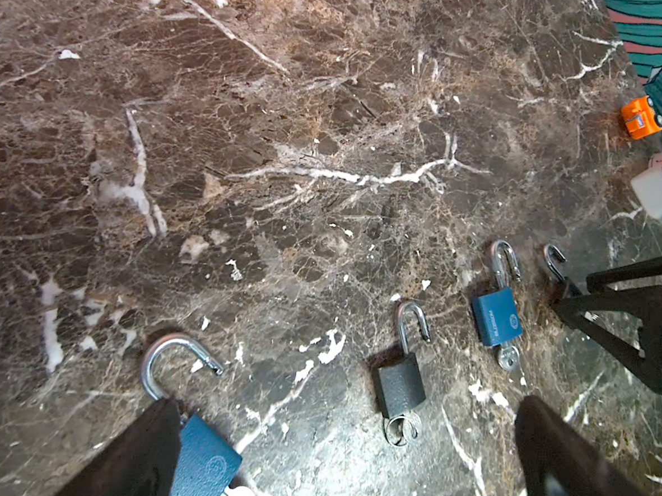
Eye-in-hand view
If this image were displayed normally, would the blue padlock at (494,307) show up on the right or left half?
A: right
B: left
A

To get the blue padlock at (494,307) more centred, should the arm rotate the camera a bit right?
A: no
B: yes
B

